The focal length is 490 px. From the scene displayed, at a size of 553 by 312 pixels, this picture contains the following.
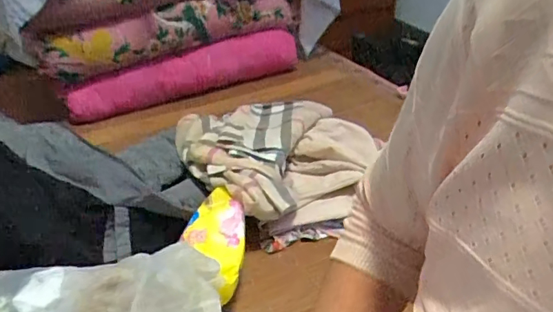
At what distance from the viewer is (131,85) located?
117.5 centimetres

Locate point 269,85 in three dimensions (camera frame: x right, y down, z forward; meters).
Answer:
(-0.017, -0.185, 1.299)

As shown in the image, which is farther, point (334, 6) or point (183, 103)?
point (334, 6)

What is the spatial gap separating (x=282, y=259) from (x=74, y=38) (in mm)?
643

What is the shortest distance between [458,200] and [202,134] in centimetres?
66.3

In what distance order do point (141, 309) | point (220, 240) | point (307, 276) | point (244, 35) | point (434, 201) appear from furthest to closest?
point (244, 35) → point (307, 276) → point (220, 240) → point (141, 309) → point (434, 201)

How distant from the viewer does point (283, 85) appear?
1.293 m

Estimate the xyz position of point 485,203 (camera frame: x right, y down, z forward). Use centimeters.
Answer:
(10.0, 2.3, 23.5)

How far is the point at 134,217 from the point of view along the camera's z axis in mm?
733

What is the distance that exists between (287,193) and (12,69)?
3.424 ft

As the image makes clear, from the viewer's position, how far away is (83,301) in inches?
22.13

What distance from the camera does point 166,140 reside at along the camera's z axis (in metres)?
0.953

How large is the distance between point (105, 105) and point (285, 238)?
0.636 metres

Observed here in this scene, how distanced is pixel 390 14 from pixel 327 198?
1747 mm

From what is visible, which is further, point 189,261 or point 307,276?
point 307,276

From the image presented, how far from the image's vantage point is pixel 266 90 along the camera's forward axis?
128.1 centimetres

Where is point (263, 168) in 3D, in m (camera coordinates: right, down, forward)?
(-0.020, 0.019, 0.782)

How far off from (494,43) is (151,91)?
3.586 feet

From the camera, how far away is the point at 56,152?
0.733 metres

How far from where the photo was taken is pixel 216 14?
3.935ft

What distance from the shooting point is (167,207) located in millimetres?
744

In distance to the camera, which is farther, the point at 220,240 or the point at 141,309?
the point at 220,240

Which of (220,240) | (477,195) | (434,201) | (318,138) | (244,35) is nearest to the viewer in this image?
(477,195)
